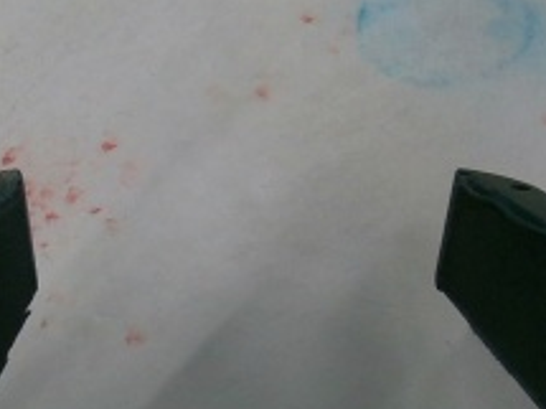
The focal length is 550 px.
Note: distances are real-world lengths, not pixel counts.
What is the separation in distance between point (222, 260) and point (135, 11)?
0.321ft

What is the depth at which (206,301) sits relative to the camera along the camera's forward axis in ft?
0.42

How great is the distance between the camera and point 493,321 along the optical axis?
0.09 metres

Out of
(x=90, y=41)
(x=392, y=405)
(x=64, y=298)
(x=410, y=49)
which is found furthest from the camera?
(x=90, y=41)

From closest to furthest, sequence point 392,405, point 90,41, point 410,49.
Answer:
1. point 392,405
2. point 410,49
3. point 90,41

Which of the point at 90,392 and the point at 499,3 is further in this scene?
the point at 499,3

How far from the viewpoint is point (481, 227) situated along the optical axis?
0.09m

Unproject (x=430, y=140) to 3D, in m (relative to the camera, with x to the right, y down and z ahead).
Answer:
(0.038, -0.015, 0.141)

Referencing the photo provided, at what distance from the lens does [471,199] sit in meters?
0.09

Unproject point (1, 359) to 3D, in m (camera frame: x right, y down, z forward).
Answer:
(-0.045, 0.025, 0.085)

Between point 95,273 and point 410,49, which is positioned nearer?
point 95,273

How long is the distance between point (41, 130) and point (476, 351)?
0.13 m

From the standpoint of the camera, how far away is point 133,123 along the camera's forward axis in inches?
6.22

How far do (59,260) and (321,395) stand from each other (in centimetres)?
7.4

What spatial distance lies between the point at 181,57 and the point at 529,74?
94mm

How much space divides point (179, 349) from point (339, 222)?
1.88 inches

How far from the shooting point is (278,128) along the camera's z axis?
14.9 centimetres

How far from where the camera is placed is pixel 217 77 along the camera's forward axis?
16.2cm

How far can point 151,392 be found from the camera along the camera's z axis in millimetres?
118

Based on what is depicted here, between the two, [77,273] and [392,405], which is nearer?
[392,405]

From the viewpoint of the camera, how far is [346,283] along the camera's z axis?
0.12 m

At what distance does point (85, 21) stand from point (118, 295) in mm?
103

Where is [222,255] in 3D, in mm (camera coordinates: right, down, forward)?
(-13, 12, 133)
